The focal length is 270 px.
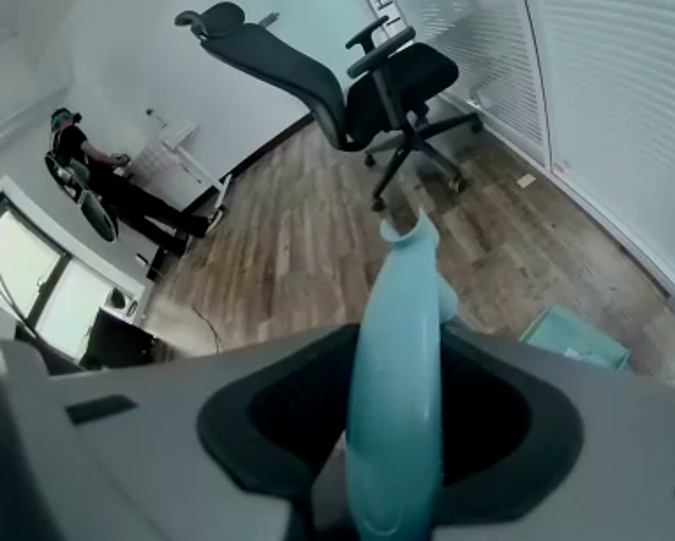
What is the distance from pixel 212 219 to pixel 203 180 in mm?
494

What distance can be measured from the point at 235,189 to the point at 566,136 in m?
2.747

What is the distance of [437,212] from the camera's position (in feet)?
3.244

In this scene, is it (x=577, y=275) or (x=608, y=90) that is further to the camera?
(x=577, y=275)

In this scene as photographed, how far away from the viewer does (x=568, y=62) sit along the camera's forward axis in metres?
0.325

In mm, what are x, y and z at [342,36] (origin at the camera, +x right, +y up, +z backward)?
(-62, 1985, -1737)

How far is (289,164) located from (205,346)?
1.481m

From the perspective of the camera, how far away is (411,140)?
3.319 ft

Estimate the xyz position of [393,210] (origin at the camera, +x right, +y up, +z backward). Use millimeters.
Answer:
(249, 265, -1148)

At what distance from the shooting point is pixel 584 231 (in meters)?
0.583

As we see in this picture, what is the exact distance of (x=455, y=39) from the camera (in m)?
0.726

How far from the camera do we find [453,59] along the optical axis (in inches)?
33.58

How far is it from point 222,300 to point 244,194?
1120 millimetres

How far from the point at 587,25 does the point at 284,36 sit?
2361mm

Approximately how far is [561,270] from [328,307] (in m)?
0.869

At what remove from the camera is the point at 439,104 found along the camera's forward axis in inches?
50.91

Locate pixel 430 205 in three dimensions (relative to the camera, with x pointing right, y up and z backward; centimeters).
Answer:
(38.5, 26.4, -102.9)

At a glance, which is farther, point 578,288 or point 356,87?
point 356,87

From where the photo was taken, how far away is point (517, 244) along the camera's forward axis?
727 millimetres

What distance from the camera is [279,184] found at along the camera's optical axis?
2.045 m

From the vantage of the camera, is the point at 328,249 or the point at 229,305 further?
the point at 229,305

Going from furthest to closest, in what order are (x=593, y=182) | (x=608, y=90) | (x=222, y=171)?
(x=222, y=171)
(x=593, y=182)
(x=608, y=90)

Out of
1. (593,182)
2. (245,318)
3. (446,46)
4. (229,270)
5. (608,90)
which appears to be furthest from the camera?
(229,270)
